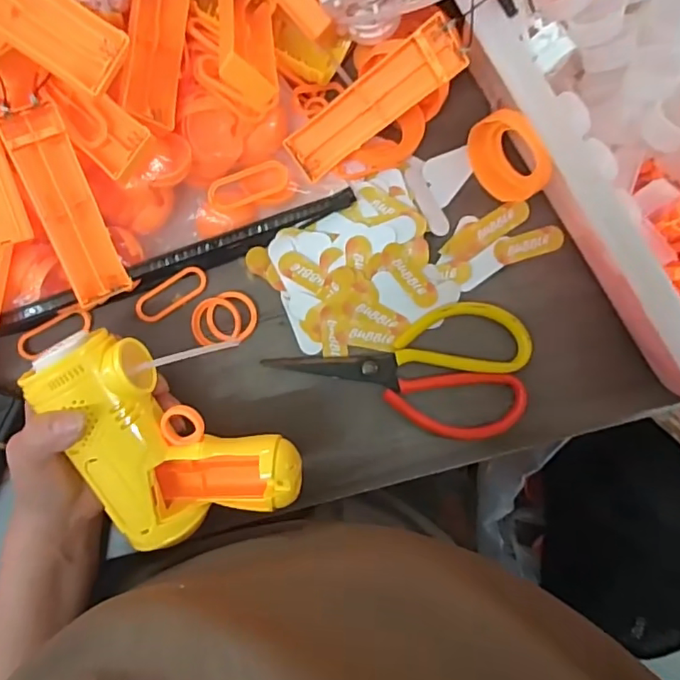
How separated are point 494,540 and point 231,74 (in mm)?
496

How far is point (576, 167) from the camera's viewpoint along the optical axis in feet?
1.064

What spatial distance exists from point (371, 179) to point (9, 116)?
227mm

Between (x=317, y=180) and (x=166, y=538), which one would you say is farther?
(x=317, y=180)

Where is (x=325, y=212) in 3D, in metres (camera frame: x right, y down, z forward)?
(-0.014, -0.084, 0.370)

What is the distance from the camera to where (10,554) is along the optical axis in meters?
0.292

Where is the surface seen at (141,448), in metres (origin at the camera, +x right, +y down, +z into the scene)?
(-0.111, 0.061, 0.282)

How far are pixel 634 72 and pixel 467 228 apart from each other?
0.392 ft

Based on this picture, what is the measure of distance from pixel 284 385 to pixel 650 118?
26.3 cm

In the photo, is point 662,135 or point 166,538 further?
point 662,135

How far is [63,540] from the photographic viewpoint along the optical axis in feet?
0.978

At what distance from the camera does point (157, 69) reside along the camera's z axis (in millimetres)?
322

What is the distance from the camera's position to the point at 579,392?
0.410 metres

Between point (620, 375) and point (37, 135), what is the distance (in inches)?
15.73

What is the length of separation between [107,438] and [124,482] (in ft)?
0.093

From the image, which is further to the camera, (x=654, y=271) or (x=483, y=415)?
(x=483, y=415)

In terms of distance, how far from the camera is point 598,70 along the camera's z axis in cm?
36.1

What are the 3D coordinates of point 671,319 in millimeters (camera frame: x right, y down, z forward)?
(171, -9, 328)

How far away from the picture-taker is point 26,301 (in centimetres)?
30.3

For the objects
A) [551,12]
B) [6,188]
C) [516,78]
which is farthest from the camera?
[551,12]

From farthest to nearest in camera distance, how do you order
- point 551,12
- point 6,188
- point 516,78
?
point 551,12, point 516,78, point 6,188

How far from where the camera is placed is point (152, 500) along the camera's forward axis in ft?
0.933

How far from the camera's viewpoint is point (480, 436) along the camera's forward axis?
1.287 ft
